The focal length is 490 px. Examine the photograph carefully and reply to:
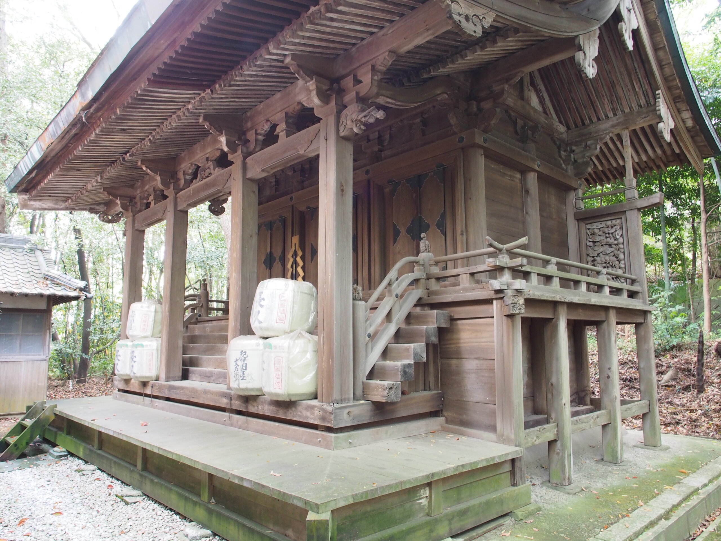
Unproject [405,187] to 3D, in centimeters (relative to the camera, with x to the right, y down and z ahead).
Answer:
(65, -118, 703)

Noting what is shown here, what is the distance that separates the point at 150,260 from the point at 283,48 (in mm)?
16048

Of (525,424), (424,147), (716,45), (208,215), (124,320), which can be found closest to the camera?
(525,424)

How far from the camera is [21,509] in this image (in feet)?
16.1

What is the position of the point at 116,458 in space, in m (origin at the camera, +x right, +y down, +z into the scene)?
(-2.93, 2.25, 5.89)

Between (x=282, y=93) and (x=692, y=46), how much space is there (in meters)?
16.9

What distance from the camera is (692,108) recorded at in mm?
7605

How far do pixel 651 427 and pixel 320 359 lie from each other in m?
5.16

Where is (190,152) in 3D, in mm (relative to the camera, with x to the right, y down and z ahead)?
(-2501, -1735, 7211)

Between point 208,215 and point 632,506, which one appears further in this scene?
point 208,215

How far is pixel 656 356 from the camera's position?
1241 cm

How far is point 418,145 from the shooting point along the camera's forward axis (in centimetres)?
676

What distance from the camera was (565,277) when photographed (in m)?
5.42

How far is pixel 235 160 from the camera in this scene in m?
6.14

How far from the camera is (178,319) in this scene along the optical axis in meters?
7.14

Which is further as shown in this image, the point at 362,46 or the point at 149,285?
the point at 149,285

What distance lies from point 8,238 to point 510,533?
12.4 m

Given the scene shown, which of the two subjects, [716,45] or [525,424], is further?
[716,45]

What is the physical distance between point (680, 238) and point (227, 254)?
15.6 meters

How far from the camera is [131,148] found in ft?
22.9

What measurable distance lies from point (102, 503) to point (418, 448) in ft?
10.9

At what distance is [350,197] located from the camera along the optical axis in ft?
15.7

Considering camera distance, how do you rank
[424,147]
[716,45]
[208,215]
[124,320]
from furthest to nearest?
1. [208,215]
2. [716,45]
3. [124,320]
4. [424,147]
